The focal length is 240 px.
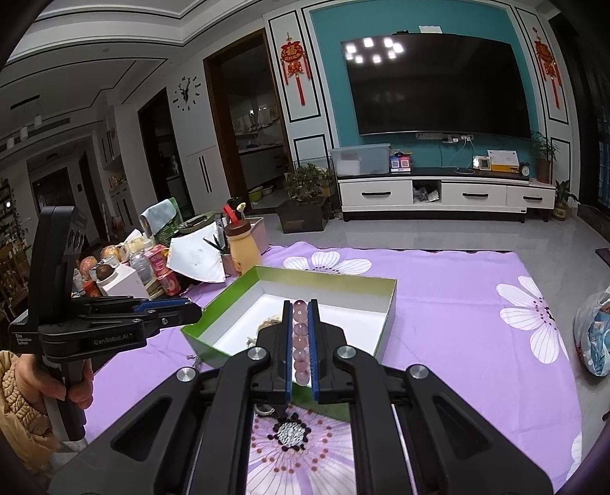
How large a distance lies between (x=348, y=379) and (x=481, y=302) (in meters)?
0.402

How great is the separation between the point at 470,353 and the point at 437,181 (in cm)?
171.9

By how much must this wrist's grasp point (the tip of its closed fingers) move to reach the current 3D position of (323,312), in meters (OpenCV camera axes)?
(0.038, 0.080, 0.277)

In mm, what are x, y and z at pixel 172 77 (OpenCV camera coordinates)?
(-1750, -2319, 2192)

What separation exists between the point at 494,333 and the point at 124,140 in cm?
434.8

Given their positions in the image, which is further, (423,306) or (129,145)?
(129,145)

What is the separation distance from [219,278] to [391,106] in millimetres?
1918

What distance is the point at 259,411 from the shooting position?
0.241 m

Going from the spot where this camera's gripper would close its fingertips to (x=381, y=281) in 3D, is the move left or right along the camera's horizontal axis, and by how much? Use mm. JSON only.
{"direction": "right", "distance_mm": 121}

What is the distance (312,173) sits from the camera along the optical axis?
202.3cm

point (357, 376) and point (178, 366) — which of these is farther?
point (178, 366)

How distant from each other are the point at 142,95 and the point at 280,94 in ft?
8.392

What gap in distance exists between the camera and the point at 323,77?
5.664ft

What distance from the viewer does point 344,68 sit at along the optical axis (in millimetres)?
1618

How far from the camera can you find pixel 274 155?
375.9cm

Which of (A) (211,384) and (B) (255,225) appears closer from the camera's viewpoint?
(A) (211,384)

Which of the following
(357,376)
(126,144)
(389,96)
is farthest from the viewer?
(126,144)

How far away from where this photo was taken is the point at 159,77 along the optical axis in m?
2.236

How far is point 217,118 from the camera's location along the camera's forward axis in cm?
233.2

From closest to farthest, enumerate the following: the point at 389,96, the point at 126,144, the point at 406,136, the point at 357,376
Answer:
the point at 357,376
the point at 389,96
the point at 406,136
the point at 126,144

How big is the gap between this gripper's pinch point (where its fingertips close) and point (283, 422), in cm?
20.5

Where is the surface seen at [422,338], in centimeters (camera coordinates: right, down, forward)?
(18.3, 13.7, 30.1)

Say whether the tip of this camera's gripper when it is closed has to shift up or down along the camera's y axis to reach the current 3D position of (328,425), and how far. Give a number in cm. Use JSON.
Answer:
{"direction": "down", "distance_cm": 17.3}

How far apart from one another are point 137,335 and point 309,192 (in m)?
2.065

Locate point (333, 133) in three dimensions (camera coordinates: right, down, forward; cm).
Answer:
(28.8, -105.3, 196.7)

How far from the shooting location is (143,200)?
10.344 ft

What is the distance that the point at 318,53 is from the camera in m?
1.607
